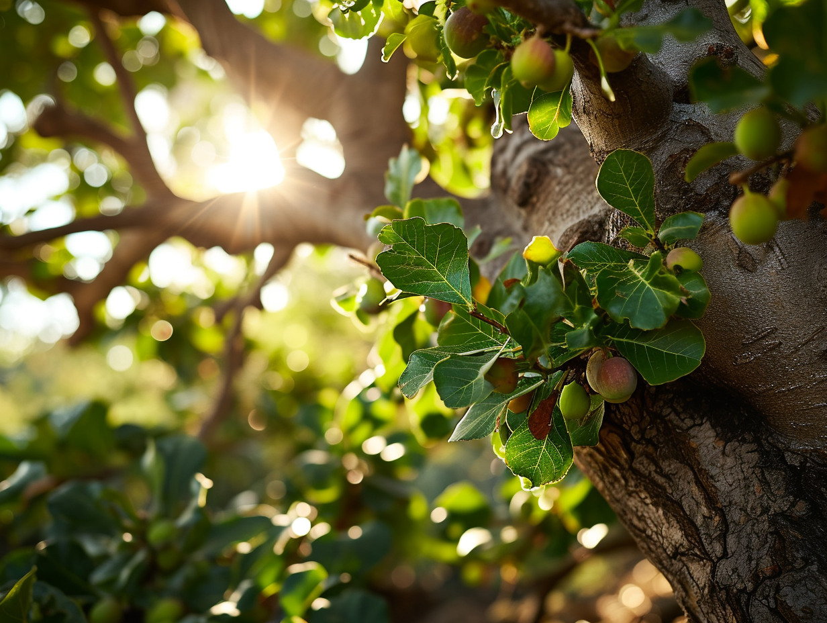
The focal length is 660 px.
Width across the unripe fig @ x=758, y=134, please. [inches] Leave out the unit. 1.4
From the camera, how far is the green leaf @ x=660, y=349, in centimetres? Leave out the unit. 53.9
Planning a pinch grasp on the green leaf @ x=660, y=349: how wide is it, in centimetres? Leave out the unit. 5.3
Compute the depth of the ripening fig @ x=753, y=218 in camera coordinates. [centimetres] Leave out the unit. 45.2
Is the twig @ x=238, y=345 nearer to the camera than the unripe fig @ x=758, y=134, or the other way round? unripe fig
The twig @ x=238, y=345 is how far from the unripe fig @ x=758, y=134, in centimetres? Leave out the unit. 143.7
